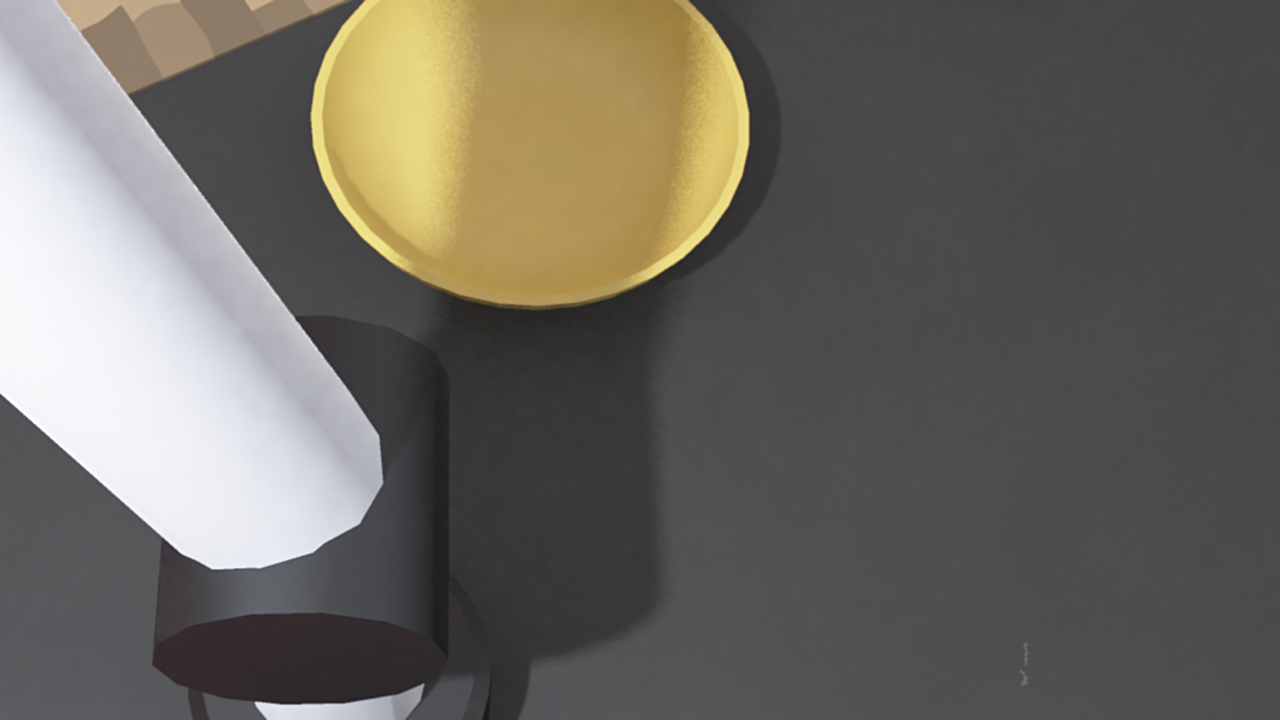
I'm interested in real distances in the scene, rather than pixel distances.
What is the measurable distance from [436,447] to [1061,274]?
10.36 inches

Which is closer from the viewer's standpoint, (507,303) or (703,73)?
(507,303)

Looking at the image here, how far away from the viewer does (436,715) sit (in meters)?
0.47

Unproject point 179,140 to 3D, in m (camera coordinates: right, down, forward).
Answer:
(-0.140, -0.067, 0.579)

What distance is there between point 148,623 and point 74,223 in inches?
10.75

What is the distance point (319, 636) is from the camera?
0.36 metres

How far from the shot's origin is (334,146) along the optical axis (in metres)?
0.55

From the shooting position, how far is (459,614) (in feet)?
1.57

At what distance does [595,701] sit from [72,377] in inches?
10.02

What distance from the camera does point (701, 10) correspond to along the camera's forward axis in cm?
61.6

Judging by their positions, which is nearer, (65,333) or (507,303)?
(65,333)

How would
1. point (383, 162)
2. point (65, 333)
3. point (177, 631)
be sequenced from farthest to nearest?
1. point (383, 162)
2. point (177, 631)
3. point (65, 333)

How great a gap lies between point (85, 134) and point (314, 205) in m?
0.32

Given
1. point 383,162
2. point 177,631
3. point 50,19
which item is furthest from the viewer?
point 383,162

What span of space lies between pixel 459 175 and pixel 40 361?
30.8cm

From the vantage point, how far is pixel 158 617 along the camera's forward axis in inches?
14.22

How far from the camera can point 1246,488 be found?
55.1 cm

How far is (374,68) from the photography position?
57.4 centimetres

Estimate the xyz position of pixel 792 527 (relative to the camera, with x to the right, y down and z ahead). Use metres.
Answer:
(0.043, 0.047, 0.535)

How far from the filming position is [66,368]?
0.913 ft

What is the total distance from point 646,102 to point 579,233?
5.0cm

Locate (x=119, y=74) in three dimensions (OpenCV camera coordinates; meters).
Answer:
(-0.160, -0.088, 0.587)
